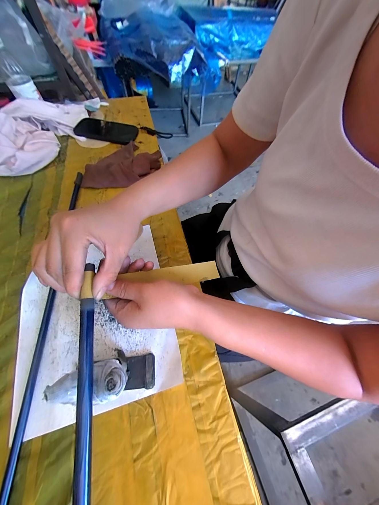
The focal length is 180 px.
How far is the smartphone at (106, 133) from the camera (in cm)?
52.8
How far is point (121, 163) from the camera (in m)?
0.430
